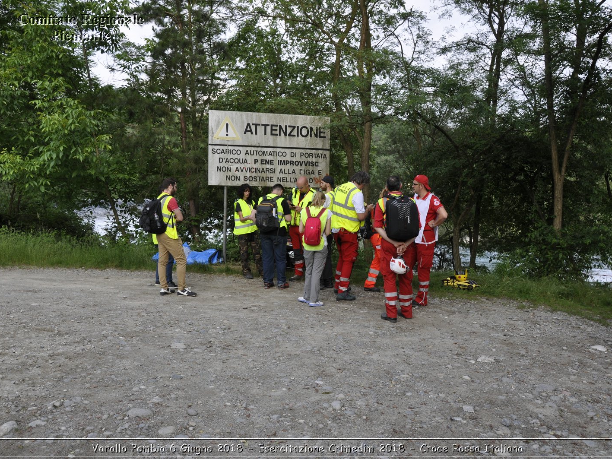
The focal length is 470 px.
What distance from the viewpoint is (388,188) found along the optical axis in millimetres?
6342

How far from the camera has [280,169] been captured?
1016 centimetres

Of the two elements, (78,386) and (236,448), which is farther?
(78,386)

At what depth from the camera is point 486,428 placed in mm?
3367

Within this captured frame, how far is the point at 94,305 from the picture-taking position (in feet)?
21.6

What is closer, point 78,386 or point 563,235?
point 78,386

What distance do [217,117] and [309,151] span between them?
2078 mm

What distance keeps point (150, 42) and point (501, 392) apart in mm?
11246

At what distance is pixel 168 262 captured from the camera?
7504 mm

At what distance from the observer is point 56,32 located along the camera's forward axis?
11781 millimetres

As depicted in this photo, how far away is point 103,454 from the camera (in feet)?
9.65

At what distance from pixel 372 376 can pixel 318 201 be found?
3213 mm

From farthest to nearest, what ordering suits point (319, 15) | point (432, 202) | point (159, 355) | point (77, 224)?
point (77, 224) → point (319, 15) → point (432, 202) → point (159, 355)

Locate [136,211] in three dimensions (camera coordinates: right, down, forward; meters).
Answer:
(-4.67, -0.49, 12.93)

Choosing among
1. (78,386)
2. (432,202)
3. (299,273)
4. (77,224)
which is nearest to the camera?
(78,386)

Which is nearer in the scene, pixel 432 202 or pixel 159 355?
pixel 159 355

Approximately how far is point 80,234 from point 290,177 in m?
8.01

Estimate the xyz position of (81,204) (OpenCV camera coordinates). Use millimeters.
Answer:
(-6383, -727, 13368)

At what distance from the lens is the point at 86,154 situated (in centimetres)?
1048

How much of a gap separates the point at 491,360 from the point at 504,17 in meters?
10.4

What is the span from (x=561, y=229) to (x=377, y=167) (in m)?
7.36

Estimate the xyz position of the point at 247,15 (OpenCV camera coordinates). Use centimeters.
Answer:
(-148, -538, 1180)

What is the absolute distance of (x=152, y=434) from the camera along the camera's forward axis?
319cm
